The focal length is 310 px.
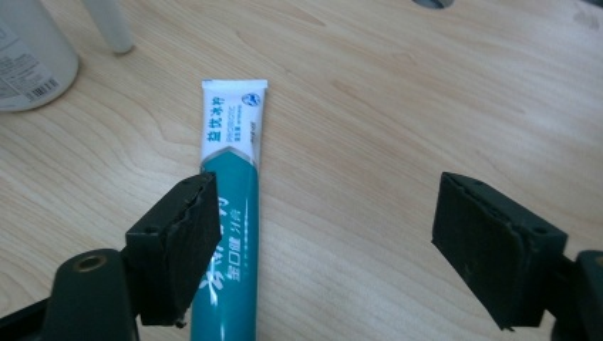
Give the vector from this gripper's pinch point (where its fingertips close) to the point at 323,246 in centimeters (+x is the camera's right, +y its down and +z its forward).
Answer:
(0.5, 3.6, 7.0)

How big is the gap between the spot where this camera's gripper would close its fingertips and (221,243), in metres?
0.071

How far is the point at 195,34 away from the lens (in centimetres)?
24.8

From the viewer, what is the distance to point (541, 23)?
11.56 inches

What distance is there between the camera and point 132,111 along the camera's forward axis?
0.693 ft

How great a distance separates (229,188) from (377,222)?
0.092m

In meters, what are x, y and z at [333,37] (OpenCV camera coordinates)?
(0.028, -0.113, 0.259)

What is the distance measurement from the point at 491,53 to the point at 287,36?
178 mm

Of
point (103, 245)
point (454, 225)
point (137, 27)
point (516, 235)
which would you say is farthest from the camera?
point (137, 27)

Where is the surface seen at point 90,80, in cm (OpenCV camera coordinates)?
(-15.1, -6.5, 22.0)

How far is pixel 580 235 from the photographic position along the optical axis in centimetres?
20.0

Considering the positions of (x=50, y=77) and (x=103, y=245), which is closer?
(x=103, y=245)

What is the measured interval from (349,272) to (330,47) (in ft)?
0.583

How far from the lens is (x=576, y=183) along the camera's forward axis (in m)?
0.217

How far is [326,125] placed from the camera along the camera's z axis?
219mm

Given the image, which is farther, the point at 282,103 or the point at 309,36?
the point at 309,36

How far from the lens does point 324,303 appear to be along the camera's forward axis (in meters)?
0.168

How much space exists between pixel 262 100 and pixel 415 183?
11.8cm

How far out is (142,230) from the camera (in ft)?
0.211

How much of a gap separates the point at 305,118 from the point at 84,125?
5.82 inches

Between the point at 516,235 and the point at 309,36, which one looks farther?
the point at 309,36

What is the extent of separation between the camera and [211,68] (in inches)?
9.18

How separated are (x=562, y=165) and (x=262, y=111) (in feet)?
0.722

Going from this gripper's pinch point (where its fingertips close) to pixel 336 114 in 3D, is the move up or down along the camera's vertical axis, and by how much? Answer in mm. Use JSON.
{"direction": "up", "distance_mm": 50}

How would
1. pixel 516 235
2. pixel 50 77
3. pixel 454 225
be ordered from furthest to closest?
1. pixel 50 77
2. pixel 454 225
3. pixel 516 235

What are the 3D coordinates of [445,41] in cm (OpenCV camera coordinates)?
(12.8, -11.4, 27.0)

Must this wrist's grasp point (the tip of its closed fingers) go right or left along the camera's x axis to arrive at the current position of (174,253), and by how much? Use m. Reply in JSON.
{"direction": "left", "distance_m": 0.037}
